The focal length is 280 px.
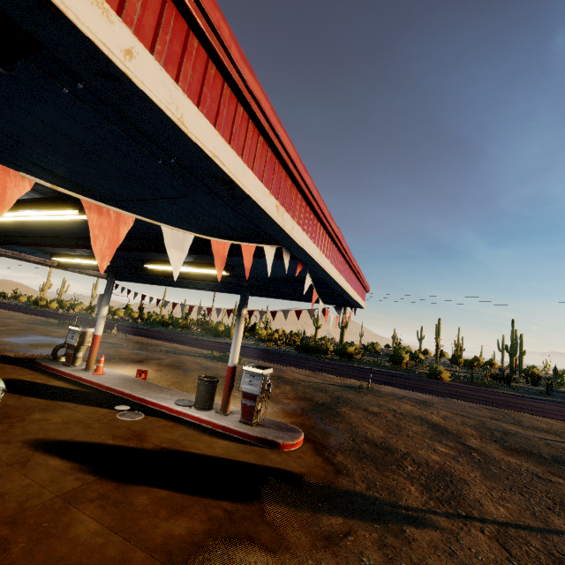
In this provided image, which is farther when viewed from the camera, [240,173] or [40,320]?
[40,320]

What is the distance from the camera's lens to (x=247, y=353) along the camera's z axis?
22.9 meters

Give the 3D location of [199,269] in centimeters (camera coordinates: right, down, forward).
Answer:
(-218, -34, 748)

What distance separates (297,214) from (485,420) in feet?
43.7

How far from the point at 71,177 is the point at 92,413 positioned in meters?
6.75

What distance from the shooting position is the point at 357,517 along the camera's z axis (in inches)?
190

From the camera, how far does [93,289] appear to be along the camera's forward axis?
71438 mm

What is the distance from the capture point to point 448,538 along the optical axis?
455cm

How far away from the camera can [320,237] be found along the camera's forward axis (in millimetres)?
4328

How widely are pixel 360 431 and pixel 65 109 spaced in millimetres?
9938

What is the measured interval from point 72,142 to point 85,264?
11609mm

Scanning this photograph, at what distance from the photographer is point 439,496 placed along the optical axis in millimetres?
5805

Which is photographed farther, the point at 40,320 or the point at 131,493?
the point at 40,320

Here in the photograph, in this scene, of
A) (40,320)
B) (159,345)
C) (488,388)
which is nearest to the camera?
(159,345)

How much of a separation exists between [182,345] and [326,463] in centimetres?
1836

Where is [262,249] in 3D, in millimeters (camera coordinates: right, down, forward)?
(-328, -546, 4660)

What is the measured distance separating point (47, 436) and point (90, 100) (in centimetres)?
698

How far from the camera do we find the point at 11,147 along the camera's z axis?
110 inches

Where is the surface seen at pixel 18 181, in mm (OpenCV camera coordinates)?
(-1141, -438, 1224)

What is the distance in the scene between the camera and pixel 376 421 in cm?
1002

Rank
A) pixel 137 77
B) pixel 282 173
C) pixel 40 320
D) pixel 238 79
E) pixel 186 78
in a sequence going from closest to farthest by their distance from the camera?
pixel 137 77 → pixel 186 78 → pixel 238 79 → pixel 282 173 → pixel 40 320

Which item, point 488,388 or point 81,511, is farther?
point 488,388

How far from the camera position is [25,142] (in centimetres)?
264
